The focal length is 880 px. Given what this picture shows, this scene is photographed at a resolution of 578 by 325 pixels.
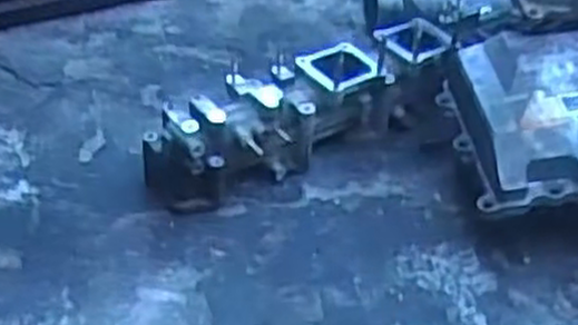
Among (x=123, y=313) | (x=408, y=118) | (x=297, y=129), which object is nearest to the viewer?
(x=123, y=313)

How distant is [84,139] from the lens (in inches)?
53.11

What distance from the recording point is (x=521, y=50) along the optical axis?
1181mm

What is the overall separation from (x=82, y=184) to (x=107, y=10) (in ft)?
1.509

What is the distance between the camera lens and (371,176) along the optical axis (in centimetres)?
132.0

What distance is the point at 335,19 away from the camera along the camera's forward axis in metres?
1.644

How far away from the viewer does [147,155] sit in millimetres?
1238

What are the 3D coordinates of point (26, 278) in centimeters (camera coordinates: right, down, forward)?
(-34.1, 15.1, 114.1)

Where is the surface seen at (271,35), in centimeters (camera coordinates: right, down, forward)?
(-3.2, -22.8, 158.5)

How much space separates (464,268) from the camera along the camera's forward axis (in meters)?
1.180

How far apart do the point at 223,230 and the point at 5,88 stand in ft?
1.590

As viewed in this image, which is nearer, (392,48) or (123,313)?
(123,313)

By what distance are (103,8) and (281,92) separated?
1.728 feet

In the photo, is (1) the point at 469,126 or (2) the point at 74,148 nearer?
(1) the point at 469,126

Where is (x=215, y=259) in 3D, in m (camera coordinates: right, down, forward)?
(-0.098, 0.130, 1.172)

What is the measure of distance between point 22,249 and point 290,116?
40.8cm

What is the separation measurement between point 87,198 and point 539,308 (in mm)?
640

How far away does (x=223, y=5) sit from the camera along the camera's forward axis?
5.476 ft

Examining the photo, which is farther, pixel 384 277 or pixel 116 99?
pixel 116 99

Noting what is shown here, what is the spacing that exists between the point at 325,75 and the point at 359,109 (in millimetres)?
86

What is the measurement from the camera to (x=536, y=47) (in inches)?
46.64

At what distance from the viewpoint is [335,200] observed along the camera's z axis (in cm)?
128.1

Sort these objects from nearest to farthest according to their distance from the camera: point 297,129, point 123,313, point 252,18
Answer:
point 123,313
point 297,129
point 252,18
